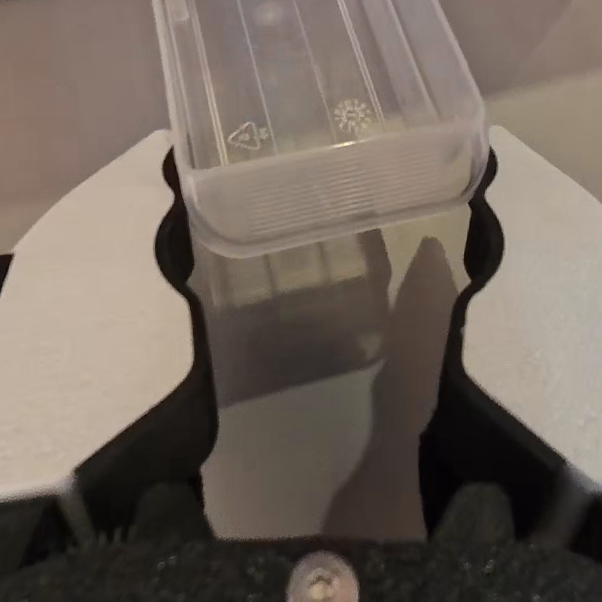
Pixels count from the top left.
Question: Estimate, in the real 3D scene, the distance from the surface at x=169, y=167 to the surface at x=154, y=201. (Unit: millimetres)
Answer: Approximately 12 millimetres.

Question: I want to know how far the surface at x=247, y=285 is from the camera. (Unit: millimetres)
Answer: It's 168 millimetres away.

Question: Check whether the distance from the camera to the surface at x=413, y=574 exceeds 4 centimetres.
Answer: Yes

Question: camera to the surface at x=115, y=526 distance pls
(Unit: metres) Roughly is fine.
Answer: Maybe 0.08 metres.

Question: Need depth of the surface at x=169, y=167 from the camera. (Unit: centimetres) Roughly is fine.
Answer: I'd estimate 11 centimetres.

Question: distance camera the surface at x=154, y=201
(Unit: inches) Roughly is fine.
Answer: I'd estimate 4 inches.

